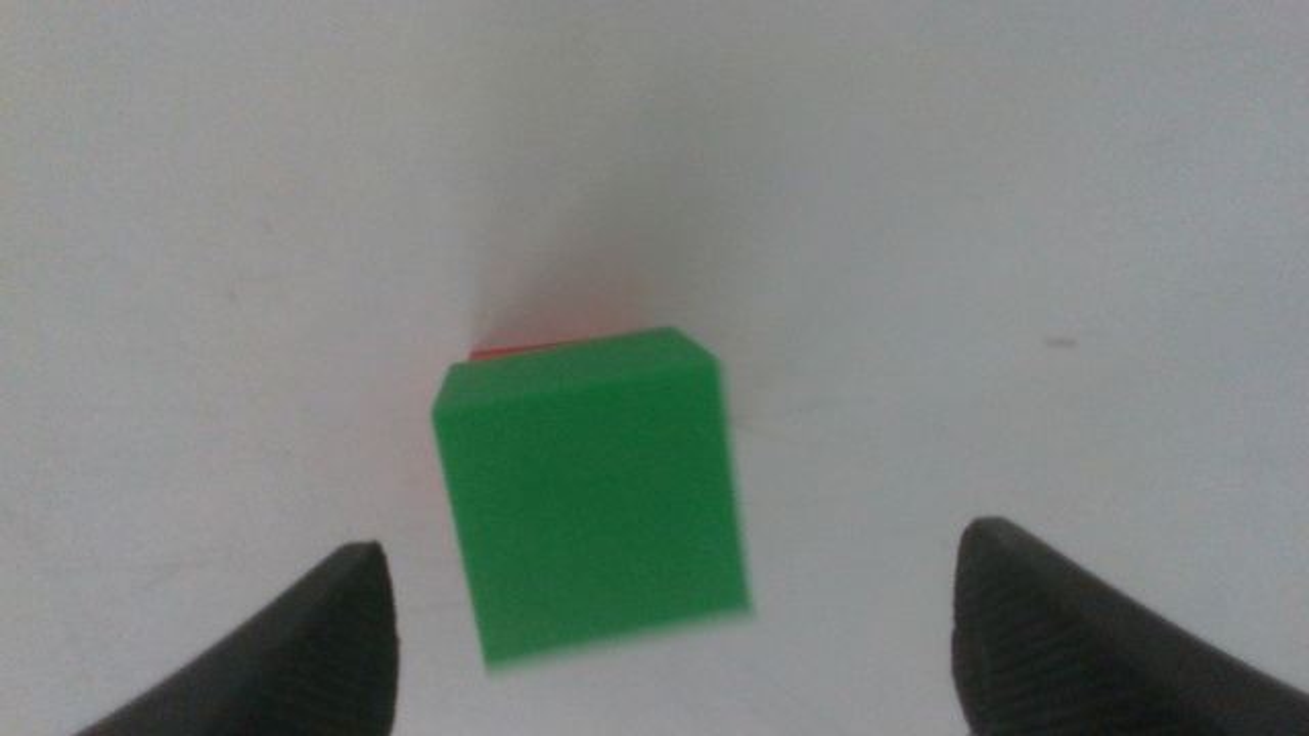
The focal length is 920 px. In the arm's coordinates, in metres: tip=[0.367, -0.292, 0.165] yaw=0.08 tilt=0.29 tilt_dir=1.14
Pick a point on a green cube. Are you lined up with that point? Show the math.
Green cube: at (590, 491)
Where the gripper would land: (654, 515)
Error right in the image ≈ -0.011 m
Error up in the image ≈ 0.006 m
Image right, in the arm's axes = (cos(yaw), sin(yaw)) = (cos(0.08), sin(0.08)) = (0.997, 0.080)
Image up, in the arm's axes = (-sin(yaw), cos(yaw)) = (-0.080, 0.997)
Move = error right × image right + error up × image up = -0.011 × (0.997, 0.080) + 0.006 × (-0.080, 0.997) = (-0.011, 0.005) m
Target = tip + move = (0.367, -0.292) + (-0.011, 0.005) = (0.356, -0.287) m
Distance to move = √((-0.011)² + 0.005²) = 0.012 m
Lined up (within 0.02 m)? 0.012 < 0.02, so yes
